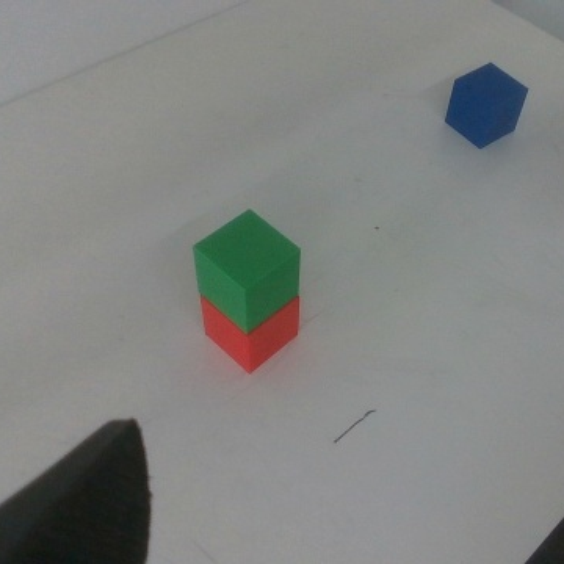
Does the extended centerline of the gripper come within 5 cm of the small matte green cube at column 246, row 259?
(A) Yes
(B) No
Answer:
(B) No
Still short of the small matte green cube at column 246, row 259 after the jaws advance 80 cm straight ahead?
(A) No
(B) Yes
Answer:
(A) No
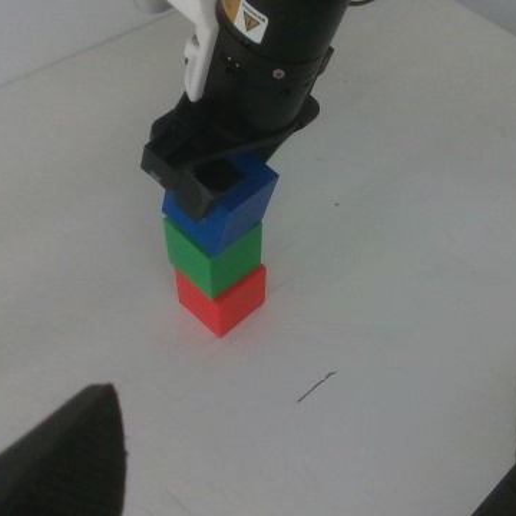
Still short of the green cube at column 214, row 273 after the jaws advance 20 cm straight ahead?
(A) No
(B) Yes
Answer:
(B) Yes
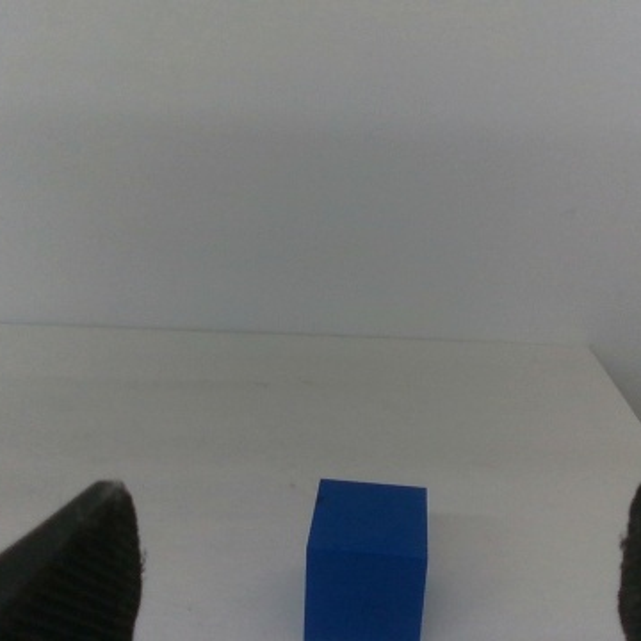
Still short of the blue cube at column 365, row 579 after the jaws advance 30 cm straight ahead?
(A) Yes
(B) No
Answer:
(B) No
